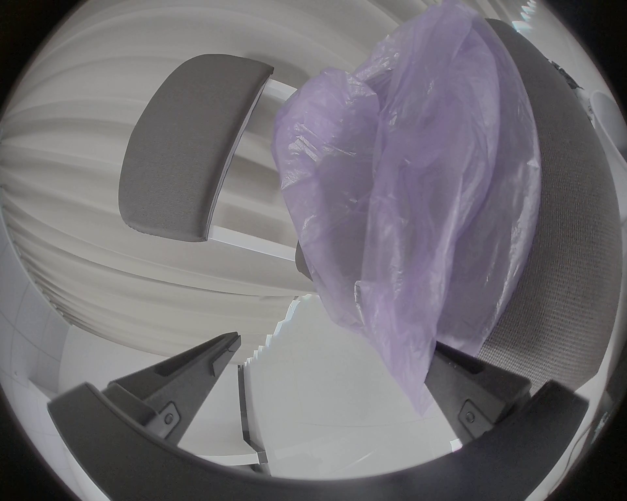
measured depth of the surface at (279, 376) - 46.6 inches
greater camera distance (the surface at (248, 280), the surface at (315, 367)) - the surface at (315, 367)
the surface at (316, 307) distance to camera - 39.2 inches
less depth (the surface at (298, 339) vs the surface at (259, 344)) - the surface at (298, 339)
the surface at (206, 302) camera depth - 37.3 inches
